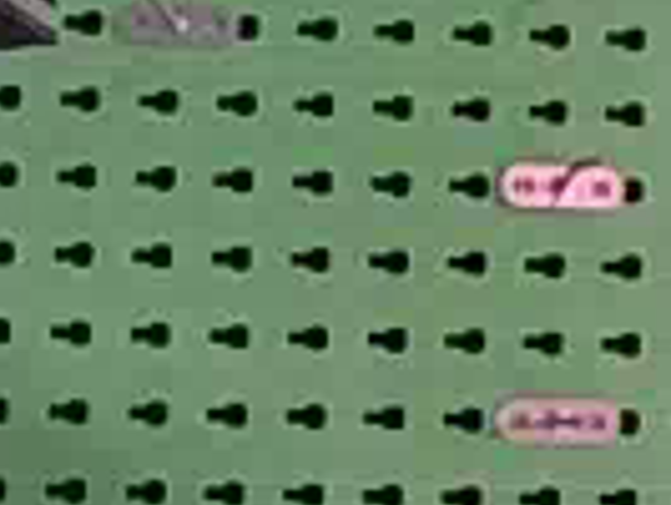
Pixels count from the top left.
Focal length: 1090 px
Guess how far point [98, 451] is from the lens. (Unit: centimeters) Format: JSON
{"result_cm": 71.6}

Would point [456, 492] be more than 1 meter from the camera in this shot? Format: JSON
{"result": false}

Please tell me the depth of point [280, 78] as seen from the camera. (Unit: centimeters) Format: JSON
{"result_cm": 73.7}

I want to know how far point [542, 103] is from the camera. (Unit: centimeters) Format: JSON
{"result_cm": 70.7}

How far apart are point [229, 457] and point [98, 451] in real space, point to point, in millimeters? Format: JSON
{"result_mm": 82}

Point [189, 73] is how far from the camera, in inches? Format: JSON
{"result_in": 29.4}

